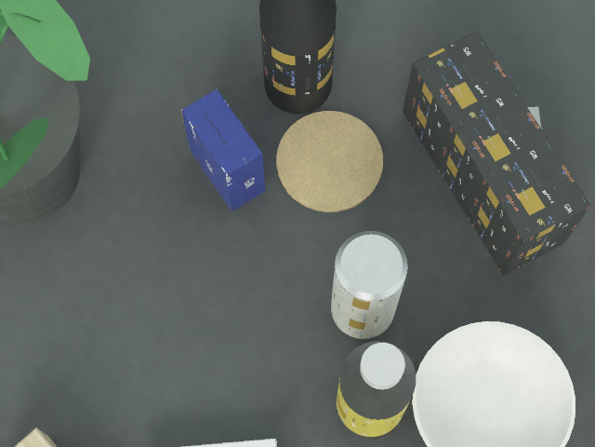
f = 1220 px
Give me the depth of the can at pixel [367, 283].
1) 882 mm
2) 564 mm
1) 882 mm
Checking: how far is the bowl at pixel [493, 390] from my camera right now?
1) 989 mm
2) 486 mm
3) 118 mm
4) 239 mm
1) 989 mm
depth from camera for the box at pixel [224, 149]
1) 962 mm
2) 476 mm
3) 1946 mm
1) 962 mm
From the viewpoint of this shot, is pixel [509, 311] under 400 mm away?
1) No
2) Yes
1) No
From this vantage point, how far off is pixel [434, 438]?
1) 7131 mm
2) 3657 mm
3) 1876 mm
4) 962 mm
4) 962 mm
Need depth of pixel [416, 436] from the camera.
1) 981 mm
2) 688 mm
1) 981 mm
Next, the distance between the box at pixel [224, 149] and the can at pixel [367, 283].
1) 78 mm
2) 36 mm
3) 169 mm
3) 169 mm
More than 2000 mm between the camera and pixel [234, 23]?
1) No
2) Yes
1) No
